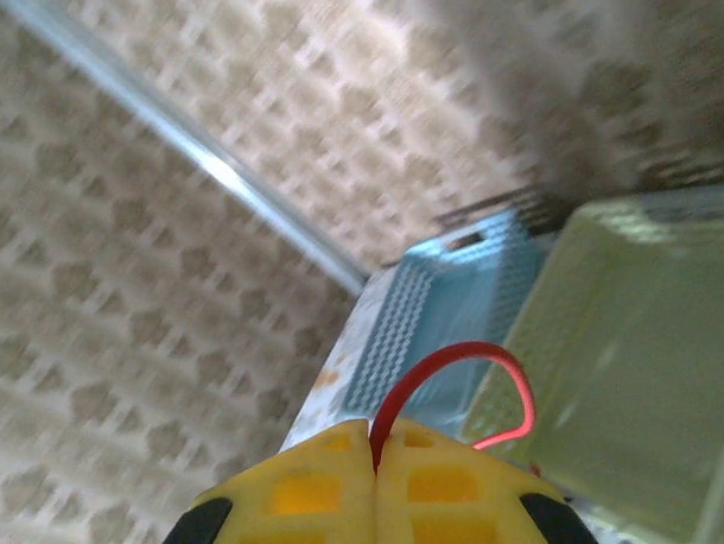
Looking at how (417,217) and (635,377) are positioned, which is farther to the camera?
(417,217)

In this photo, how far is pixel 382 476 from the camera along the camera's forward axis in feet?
0.22

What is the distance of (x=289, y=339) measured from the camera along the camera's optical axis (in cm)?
94.0

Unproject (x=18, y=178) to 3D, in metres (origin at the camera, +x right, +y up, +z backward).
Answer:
(-0.531, 0.144, -0.714)

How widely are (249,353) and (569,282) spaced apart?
0.61 m

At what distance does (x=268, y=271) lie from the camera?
0.93m

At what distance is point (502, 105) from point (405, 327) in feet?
1.09

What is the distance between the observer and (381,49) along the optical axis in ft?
1.78

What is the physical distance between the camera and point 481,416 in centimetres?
44.0

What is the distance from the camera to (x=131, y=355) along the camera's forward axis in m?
0.77

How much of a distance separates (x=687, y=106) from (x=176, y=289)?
2.554ft

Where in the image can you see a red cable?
(461, 347)

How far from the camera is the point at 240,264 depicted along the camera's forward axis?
0.90 meters

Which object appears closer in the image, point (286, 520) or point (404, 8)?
point (286, 520)

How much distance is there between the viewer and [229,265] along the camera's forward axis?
889mm

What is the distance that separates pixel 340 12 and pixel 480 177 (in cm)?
27.7

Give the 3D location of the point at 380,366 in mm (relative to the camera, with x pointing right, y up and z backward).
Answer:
(26, -132, -653)
